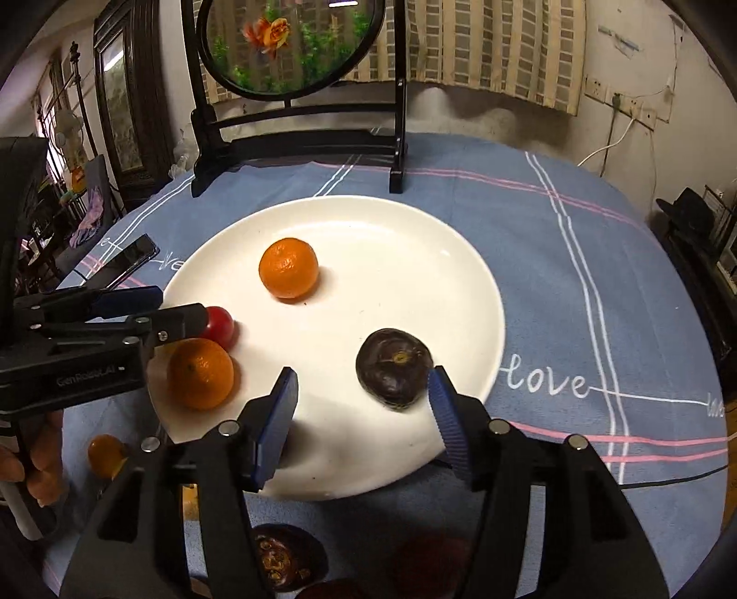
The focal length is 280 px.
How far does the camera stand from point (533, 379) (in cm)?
15.8

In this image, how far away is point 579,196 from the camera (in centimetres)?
30.4

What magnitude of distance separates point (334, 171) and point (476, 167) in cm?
21.2

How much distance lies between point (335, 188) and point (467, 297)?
0.815 ft

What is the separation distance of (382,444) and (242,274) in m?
0.18

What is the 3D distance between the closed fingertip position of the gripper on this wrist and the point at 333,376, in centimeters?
4.9

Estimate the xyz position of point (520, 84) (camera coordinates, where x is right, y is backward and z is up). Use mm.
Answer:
(431, -523, 600)

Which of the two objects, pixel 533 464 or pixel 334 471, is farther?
pixel 334 471

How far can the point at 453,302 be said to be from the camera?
0.635 feet

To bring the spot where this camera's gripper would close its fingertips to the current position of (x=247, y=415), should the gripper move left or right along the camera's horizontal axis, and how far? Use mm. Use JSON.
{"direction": "left", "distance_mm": 40}

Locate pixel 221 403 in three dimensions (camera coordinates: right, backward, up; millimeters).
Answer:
(-92, -158, -66)

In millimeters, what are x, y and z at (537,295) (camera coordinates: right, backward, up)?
(143, -203, 5)

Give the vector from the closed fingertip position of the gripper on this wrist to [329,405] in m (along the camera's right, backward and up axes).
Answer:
(-0.022, -0.030, -0.025)

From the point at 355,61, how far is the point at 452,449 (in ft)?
1.37

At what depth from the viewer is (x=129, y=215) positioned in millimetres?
349

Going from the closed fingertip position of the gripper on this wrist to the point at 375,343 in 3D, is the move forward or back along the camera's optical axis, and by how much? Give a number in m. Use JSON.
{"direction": "forward", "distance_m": 0.029}

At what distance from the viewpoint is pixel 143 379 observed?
3.33 inches

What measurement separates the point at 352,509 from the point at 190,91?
1.64m

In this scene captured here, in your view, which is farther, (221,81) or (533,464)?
(221,81)

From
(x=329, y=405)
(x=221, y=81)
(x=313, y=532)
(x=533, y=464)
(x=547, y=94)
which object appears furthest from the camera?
(x=547, y=94)

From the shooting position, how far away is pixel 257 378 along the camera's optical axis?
0.17 meters

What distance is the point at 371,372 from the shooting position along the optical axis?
5.86 inches

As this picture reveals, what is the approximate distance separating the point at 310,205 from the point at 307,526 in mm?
260

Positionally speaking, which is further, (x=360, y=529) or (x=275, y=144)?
(x=275, y=144)

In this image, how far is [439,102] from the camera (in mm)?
771

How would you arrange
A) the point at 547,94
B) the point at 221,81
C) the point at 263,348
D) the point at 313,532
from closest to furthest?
1. the point at 313,532
2. the point at 263,348
3. the point at 221,81
4. the point at 547,94

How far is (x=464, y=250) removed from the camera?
20.4 cm
